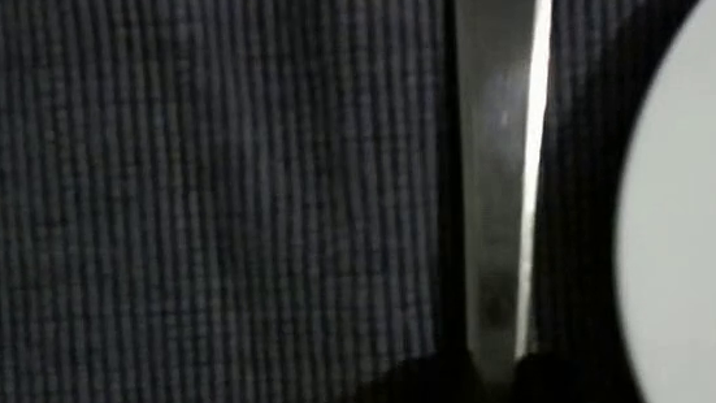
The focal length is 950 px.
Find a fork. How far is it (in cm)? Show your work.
Position in the image: (502, 138)
Opposite edges: (458, 167), (539, 167)
Span in the image = 539 − 458 = 81 px
Physical span ≈ 1.4 cm
Depth = focal length × physical span ÷ span in the image = 950 × 1.4 ÷ 81 = 16.4 cm
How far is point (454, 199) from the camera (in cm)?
16.8
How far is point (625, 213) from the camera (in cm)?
16.0
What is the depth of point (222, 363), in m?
0.172
